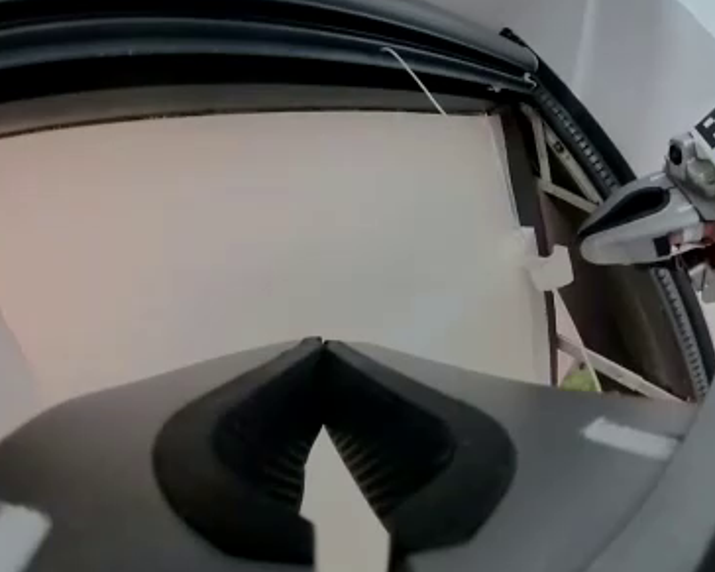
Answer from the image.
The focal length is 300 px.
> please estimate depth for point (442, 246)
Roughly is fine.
Close to 41 cm.
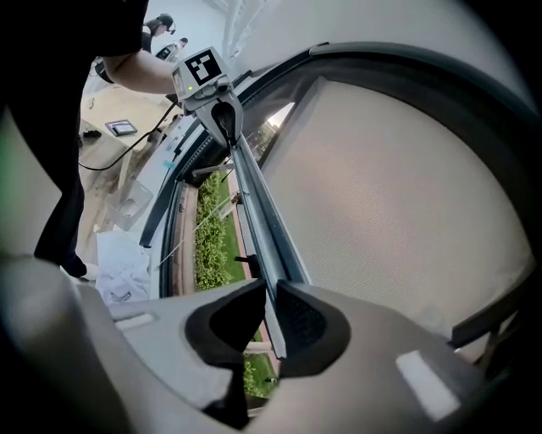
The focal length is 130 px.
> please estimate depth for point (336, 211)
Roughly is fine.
Close to 31 cm.
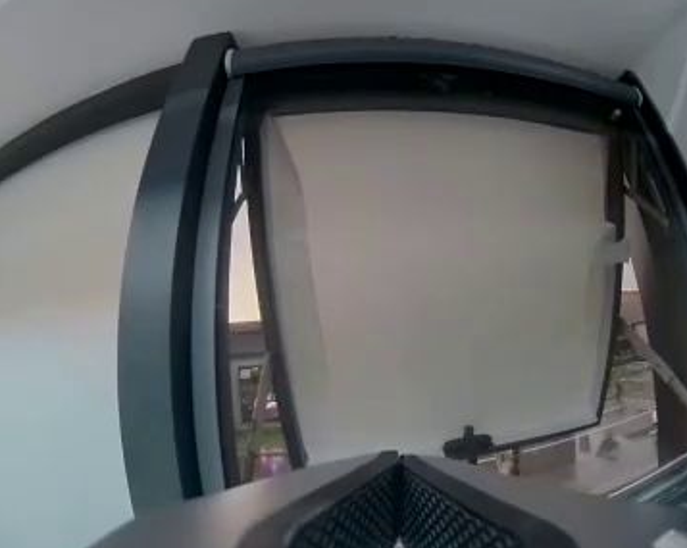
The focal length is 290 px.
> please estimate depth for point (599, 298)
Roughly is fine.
Close to 55 cm.
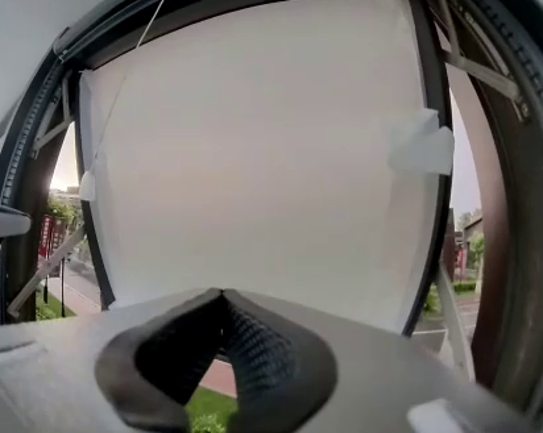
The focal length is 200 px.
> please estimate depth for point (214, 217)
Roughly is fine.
Close to 38 cm.
